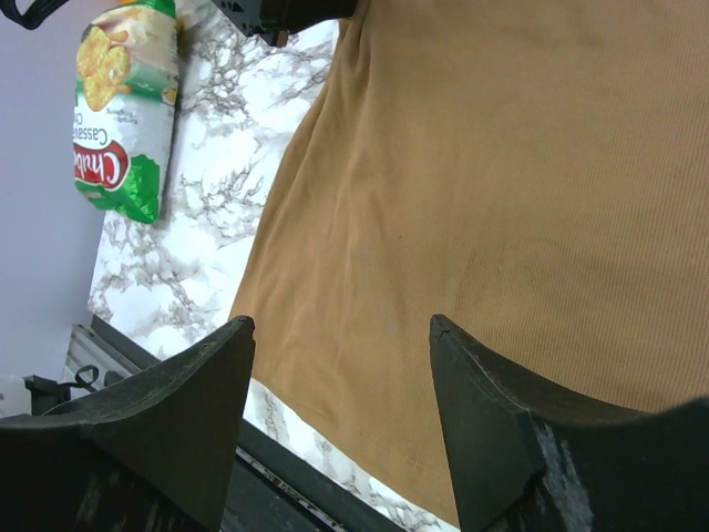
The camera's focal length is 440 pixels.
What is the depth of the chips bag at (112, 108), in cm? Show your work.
True size ≈ 11.4 cm
Edges: (75, 107), (173, 112)
Size in pixels = √((173 − 75)² + (112 − 107)²) = 98 px
Distance from the camera = focal length × true size / size in pixels = 440 × 11.4 / 98 = 51.2 cm
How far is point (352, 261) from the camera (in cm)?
31.4
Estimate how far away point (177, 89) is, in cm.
57.3
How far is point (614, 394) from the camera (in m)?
0.195
